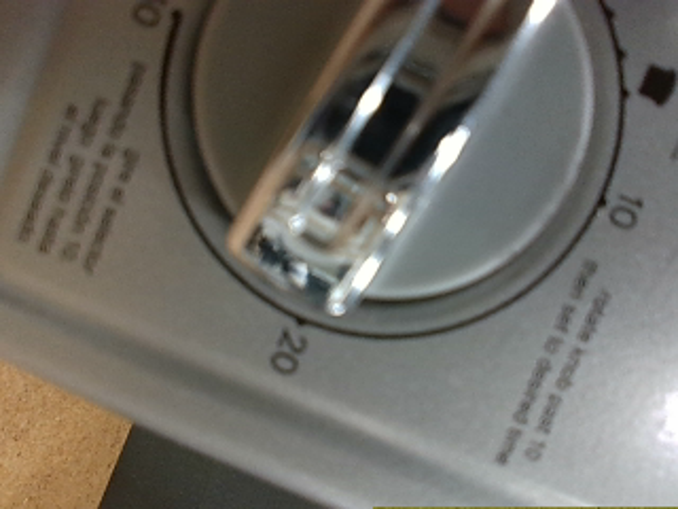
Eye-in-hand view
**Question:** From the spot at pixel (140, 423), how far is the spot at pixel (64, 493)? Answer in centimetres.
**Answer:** Around 35.9 cm.

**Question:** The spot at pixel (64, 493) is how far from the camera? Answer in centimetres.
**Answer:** Around 37.2 cm.

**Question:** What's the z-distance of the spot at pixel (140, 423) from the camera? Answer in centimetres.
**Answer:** Around 6.5 cm.

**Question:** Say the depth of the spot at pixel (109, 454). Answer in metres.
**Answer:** Around 0.425 m.

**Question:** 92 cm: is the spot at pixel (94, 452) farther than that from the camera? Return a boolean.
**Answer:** False

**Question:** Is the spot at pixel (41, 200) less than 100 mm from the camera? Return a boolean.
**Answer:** True

